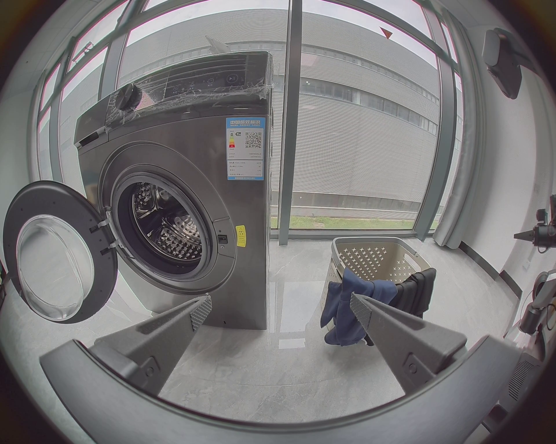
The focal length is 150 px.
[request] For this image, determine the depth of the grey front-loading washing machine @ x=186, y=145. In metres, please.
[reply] 0.235 m
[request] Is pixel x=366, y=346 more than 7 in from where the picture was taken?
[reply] yep
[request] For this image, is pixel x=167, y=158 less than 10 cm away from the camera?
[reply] nope
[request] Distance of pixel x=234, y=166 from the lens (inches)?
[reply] 10.2 in
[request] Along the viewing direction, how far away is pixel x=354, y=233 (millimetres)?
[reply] 1250 mm
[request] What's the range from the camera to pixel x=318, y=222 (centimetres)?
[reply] 125.2 cm
